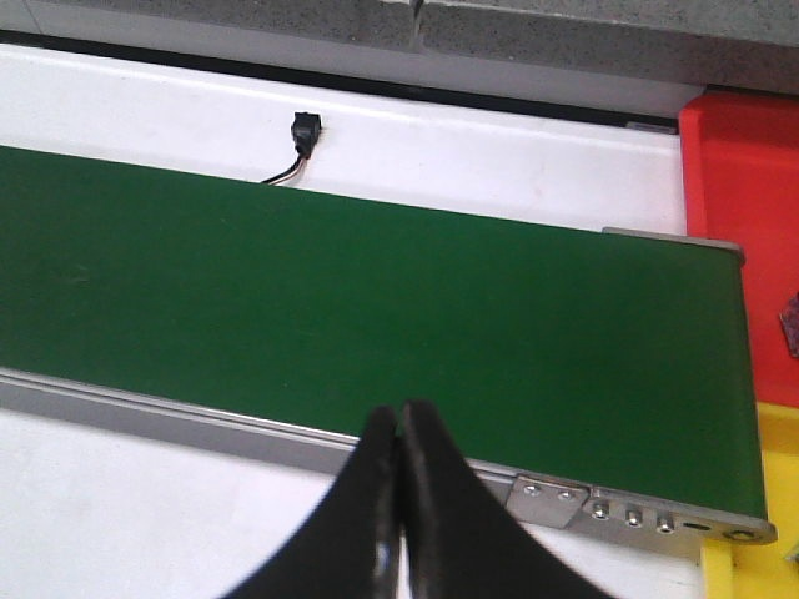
Operator: If the camera had to dodge the yellow tray at (739, 570), which way should it dodge, left or right?
Robot: Left
Operator: The yellow tray at (739, 570) lands on which side, right or left, if the image is flipped side-to-side?
Robot: Left
